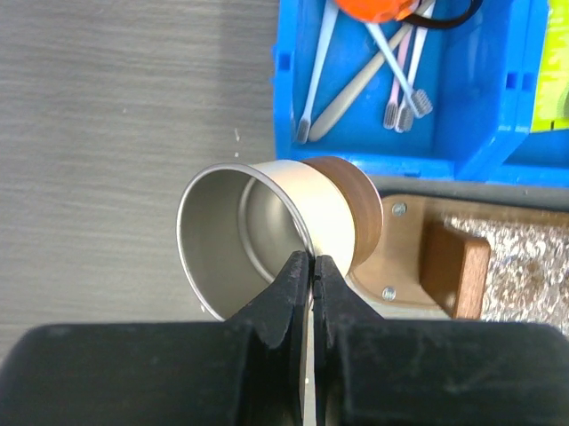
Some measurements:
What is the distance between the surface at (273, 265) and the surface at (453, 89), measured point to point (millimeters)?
~219 millimeters
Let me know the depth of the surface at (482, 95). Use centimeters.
~25.2 centimeters
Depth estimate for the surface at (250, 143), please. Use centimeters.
~35.0 centimeters
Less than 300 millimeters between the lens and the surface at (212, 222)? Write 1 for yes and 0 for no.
1
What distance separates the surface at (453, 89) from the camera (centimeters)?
~29.9 centimeters
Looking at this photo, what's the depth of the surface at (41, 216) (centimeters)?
~36.9 centimeters
